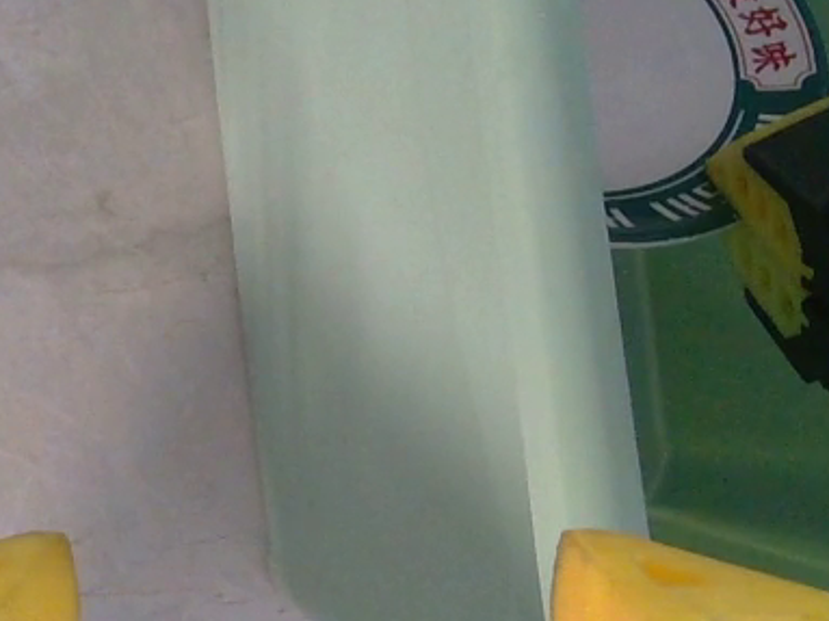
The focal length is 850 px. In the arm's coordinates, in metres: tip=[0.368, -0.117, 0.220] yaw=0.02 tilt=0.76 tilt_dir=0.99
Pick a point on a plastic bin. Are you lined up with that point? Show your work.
Plastic bin: pixel (438, 334)
Going straight down, the gripper lands at: (13, 455)
Offset right in the picture ≈ 0.056 m
Offset up in the picture ≈ 0.031 m
Picture right, in the arm's axes = (cos(yaw), sin(yaw)) = (cos(0.02), sin(0.02)) = (1.000, 0.020)
Picture up, in the arm's axes = (-sin(yaw), cos(yaw)) = (-0.020, 1.000)
Move = offset right × picture right + offset up × picture up = 0.056 × (1.000, 0.020) + 0.031 × (-0.020, 1.000) = (0.055, 0.032) m
Target = tip + move = (0.368, -0.117) + (0.055, 0.032) = (0.423, -0.085) m
Distance to move = √(0.055² + 0.032²) = 0.064 m
Lined up (within 0.02 m)? 0.064 ≥ 0.02, so no
